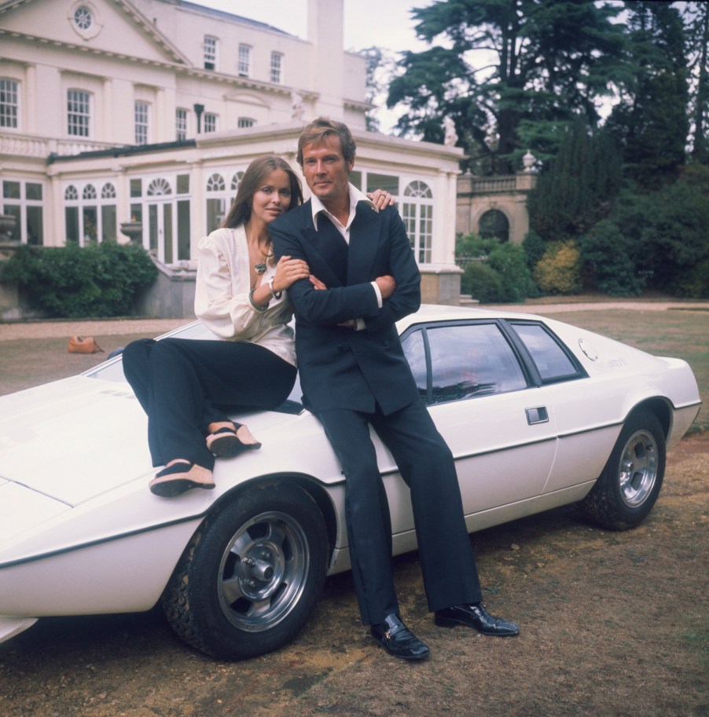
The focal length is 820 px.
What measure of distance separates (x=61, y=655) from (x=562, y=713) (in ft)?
6.20

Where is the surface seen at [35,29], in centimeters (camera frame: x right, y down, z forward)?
(-1179, -1218, 3019)

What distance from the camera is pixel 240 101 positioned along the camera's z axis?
127ft

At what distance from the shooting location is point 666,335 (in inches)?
633

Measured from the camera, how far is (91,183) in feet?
87.8

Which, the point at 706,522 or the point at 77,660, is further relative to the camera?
the point at 706,522

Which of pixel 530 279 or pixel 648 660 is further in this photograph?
pixel 530 279

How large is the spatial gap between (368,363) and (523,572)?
1.53m

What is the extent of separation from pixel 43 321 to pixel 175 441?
15649 millimetres

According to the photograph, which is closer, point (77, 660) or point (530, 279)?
point (77, 660)

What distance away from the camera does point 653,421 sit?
5.06m

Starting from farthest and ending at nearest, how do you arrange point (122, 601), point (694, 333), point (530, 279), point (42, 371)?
1. point (530, 279)
2. point (694, 333)
3. point (42, 371)
4. point (122, 601)

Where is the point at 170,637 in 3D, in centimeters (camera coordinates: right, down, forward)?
(-76, 115, 336)

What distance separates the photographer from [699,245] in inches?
1280

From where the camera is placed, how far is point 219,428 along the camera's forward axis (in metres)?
3.15

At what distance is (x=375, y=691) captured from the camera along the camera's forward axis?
2961 millimetres

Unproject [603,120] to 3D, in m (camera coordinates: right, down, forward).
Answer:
(12.53, -11.99, 41.09)

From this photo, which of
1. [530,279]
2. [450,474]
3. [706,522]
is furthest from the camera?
[530,279]

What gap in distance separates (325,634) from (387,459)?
787mm

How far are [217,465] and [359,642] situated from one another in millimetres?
982

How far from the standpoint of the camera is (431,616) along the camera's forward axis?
12.0 ft

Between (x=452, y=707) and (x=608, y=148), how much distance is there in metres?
35.8

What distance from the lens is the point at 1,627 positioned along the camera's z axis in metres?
2.74
